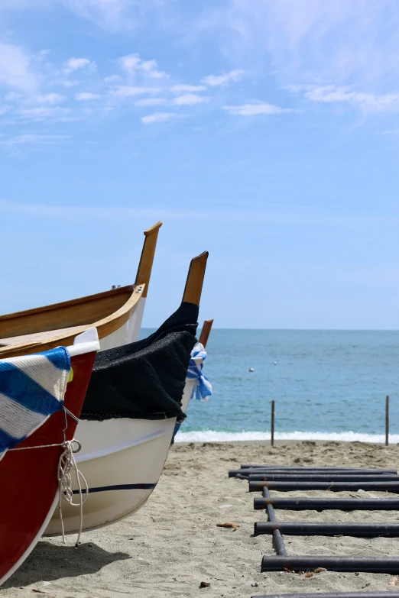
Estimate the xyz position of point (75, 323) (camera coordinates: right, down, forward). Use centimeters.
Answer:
(-175, 34, 849)

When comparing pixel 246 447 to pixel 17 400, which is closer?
pixel 17 400

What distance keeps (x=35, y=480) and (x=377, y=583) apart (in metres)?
2.57

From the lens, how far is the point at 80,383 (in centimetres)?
364

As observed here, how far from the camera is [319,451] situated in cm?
1232

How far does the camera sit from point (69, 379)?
351 centimetres

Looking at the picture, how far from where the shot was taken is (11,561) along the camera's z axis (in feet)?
12.0

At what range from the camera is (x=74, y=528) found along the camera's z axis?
5172mm

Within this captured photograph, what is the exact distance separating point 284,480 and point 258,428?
16796 mm

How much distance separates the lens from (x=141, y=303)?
840cm

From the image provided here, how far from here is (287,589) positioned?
4215 millimetres

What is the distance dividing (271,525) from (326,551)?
613 mm

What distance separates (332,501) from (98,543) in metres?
2.61

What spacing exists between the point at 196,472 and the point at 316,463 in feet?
7.49

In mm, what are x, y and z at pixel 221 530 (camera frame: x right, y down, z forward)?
(224, 2386, 6219)

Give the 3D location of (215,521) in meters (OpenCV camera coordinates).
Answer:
(0.17, 2.45, 6.64)

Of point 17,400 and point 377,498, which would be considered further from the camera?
point 377,498

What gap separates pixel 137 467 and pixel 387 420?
10.6 meters

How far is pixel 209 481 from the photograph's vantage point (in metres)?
9.09

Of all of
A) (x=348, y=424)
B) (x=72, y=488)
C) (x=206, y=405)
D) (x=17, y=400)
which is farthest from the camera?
(x=206, y=405)

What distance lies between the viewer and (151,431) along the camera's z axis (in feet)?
16.8

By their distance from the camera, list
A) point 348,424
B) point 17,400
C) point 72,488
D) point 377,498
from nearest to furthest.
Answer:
point 17,400
point 72,488
point 377,498
point 348,424

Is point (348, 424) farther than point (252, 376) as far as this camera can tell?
No
